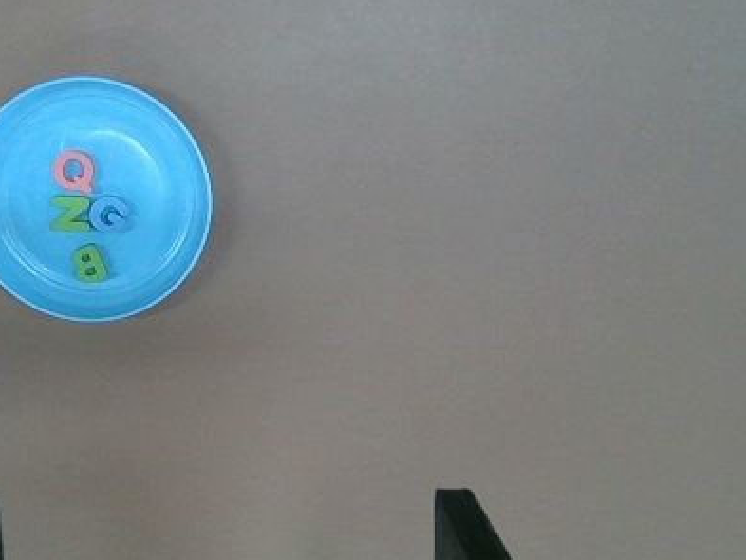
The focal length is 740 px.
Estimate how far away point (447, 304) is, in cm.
63.5
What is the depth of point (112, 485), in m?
0.657
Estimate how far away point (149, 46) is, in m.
0.589
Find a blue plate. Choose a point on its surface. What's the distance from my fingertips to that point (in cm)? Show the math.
Where the fingertips would meet: pixel (218, 504), depth ~ 16.4 cm
Blue plate: pixel (86, 185), depth ~ 60.0 cm
Forward = object depth - fingertip depth = 60.0 - 16.4 = 43.6 cm
Right of the fingertips ~ -13.6 cm
Down from the fingertips ~ -10.2 cm
Straight-line distance = sqrt(forward**2 + right**2 + down**2) = sqrt(43.6**2 + (-13.6)**2 + (-10.2)**2) = 46.8 cm
